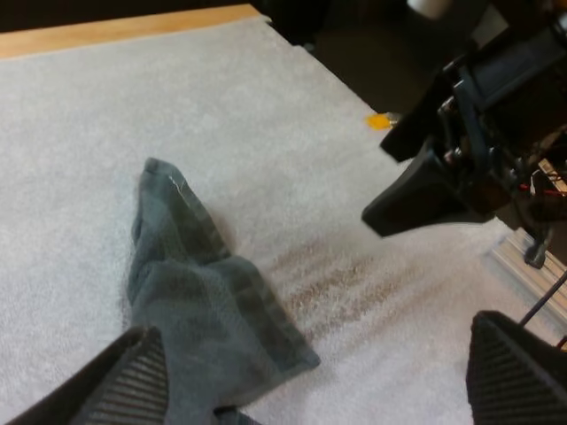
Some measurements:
I want to know how far the spot at pixel [37, 140] is from the camera. Roughly is fine. Say it as you would aloud.
Fifty-eight centimetres.

Could you estimate how far the spot at pixel [349, 211] is from the camera? Roughly is fine. Say it as you would aloud.
Sixty-four centimetres.

Report the depth value at the spot at pixel [275, 221]. Roughly is fine. Say it as you would aloud.
Sixty centimetres.

Determine the distance from the spot at pixel [446, 252] to the spot at pixel [37, 140]. Roughly is fine. Say it as you would aloud.
Forty-seven centimetres.

Depth-wise, the spot at pixel [368, 301] or the spot at pixel [446, 252]: which comes first?
The spot at pixel [368, 301].

The spot at pixel [95, 176] vs the spot at pixel [189, 41]: is the first one nearer the camera? Yes or no?
Yes.

